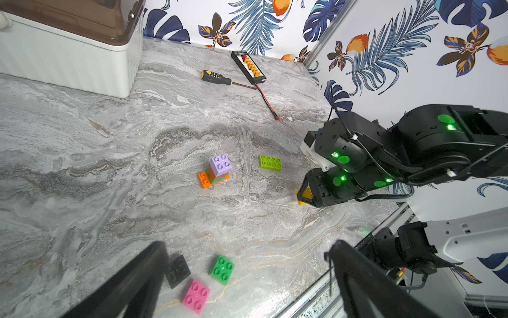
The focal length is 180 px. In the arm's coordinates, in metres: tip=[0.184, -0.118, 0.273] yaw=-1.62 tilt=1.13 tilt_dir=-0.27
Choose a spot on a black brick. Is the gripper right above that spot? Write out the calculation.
Black brick: pixel (178, 271)
Where the gripper would land: (185, 272)
Gap right in the image ≈ -0.011 m
Gap up in the image ≈ 0.001 m
Image right, in the arm's axes = (cos(yaw), sin(yaw)) = (cos(-1.62), sin(-1.62)) = (-0.049, -0.999)
Image up, in the arm's axes = (-sin(yaw), cos(yaw)) = (0.999, -0.049)
Move = gap right × image right + gap up × image up = -0.011 × (-0.049, -0.999) + 0.001 × (0.999, -0.049) = (0.002, 0.011) m
Target = tip + move = (0.184, -0.118) + (0.002, 0.011) = (0.186, -0.107) m
Distance to move = √(0.002² + 0.011²) = 0.011 m
Lined up (within 0.02 m)? 0.011 < 0.02, so yes
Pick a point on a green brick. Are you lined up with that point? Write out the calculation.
Green brick: pixel (222, 269)
Where the gripper would land: (185, 272)
Gap right in the image ≈ 0.062 m
Gap up in the image ≈ 0.006 m
Image right, in the arm's axes = (cos(yaw), sin(yaw)) = (cos(-1.62), sin(-1.62)) = (-0.049, -0.999)
Image up, in the arm's axes = (-sin(yaw), cos(yaw)) = (0.999, -0.049)
Move = gap right × image right + gap up × image up = 0.062 × (-0.049, -0.999) + 0.006 × (0.999, -0.049) = (0.003, -0.062) m
Target = tip + move = (0.184, -0.118) + (0.003, -0.062) = (0.187, -0.180) m
Distance to move = √(0.003² + (-0.062)²) = 0.062 m
Lined up (within 0.02 m)? 0.062 ≥ 0.02, so no
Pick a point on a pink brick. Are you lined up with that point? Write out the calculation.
Pink brick: pixel (196, 297)
Where the gripper would land: (185, 272)
Gap right in the image ≈ 0.023 m
Gap up in the image ≈ -0.029 m
Image right, in the arm's axes = (cos(yaw), sin(yaw)) = (cos(-1.62), sin(-1.62)) = (-0.049, -0.999)
Image up, in the arm's axes = (-sin(yaw), cos(yaw)) = (0.999, -0.049)
Move = gap right × image right + gap up × image up = 0.023 × (-0.049, -0.999) + (-0.029) × (0.999, -0.049) = (-0.030, -0.022) m
Target = tip + move = (0.184, -0.118) + (-0.030, -0.022) = (0.154, -0.140) m
Distance to move = √((-0.030)² + (-0.022)²) = 0.037 m
Lined up (within 0.02 m)? 0.037 ≥ 0.02, so no
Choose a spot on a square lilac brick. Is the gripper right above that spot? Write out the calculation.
Square lilac brick: pixel (220, 165)
Where the gripper would land: (185, 272)
Gap right in the image ≈ 0.027 m
Gap up in the image ≈ 0.165 m
Image right, in the arm's axes = (cos(yaw), sin(yaw)) = (cos(-1.62), sin(-1.62)) = (-0.049, -0.999)
Image up, in the arm's axes = (-sin(yaw), cos(yaw)) = (0.999, -0.049)
Move = gap right × image right + gap up × image up = 0.027 × (-0.049, -0.999) + 0.165 × (0.999, -0.049) = (0.164, -0.035) m
Target = tip + move = (0.184, -0.118) + (0.164, -0.035) = (0.348, -0.153) m
Distance to move = √(0.164² + (-0.035)²) = 0.168 m
Lined up (within 0.02 m)? 0.168 ≥ 0.02, so no
